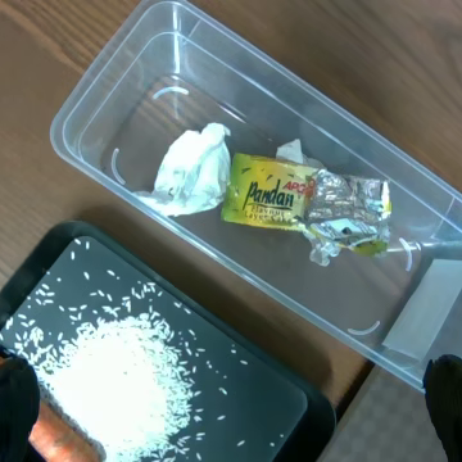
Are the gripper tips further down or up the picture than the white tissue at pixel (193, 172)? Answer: Down
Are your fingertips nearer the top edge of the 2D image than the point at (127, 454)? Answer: Yes
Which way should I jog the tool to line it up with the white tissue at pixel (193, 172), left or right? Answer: Left
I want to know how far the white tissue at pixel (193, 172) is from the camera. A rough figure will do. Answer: 0.33 meters
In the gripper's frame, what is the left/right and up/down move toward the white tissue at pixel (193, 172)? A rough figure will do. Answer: 0.03 meters to the left / 0.03 meters down
